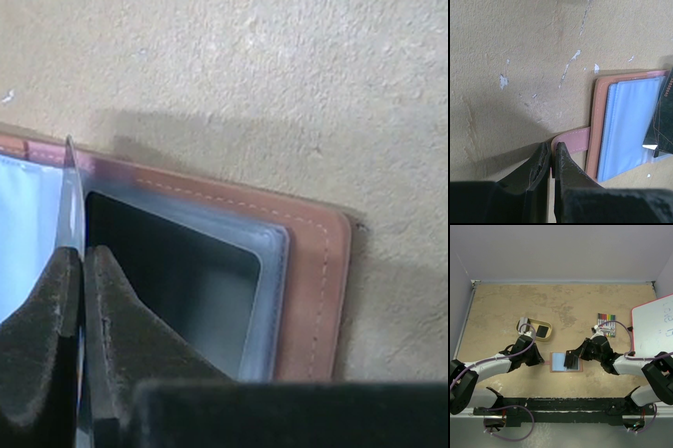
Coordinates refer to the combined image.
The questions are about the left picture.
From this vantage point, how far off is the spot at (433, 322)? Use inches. About 5.8 in.
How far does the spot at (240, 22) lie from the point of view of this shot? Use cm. About 15.8 cm.
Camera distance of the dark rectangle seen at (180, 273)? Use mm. Estimated at 175 mm.
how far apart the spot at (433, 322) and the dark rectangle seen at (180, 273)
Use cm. Around 5.9 cm.
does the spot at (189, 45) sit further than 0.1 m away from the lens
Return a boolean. True
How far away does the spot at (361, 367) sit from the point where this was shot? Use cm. 15.8 cm.
